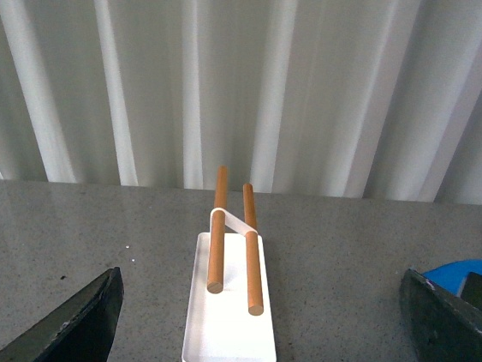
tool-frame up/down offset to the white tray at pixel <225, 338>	down 26.8 centimeters
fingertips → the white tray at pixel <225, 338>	33.5 centimeters
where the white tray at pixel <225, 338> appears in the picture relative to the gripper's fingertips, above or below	below
